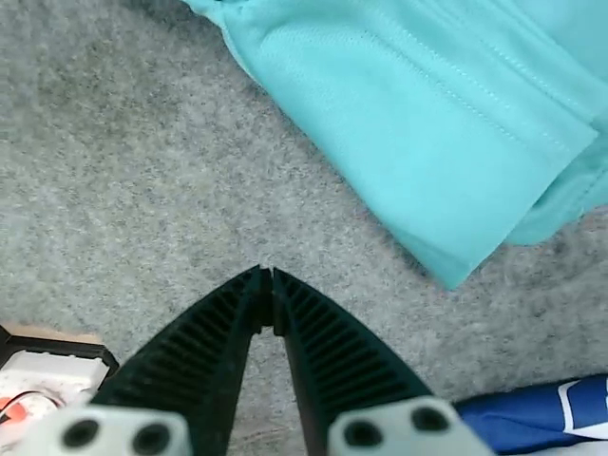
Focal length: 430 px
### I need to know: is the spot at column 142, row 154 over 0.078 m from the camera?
Yes.

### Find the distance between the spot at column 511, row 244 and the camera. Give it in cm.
Close to 19.7 cm.

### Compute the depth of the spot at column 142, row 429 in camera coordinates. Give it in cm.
Looks like 7.3 cm.

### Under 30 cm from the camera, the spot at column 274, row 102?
Yes.

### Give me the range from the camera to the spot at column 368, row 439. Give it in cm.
Roughly 7.6 cm.

